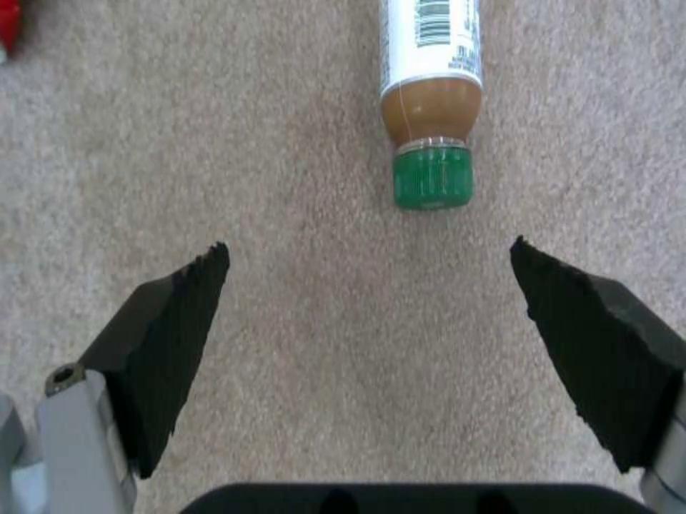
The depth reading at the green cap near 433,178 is 169 mm.
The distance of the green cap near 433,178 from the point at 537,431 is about 126 mm.
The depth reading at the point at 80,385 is 67 mm.
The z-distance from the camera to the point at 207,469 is 210 mm.
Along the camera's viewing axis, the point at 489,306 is 204 mm out.
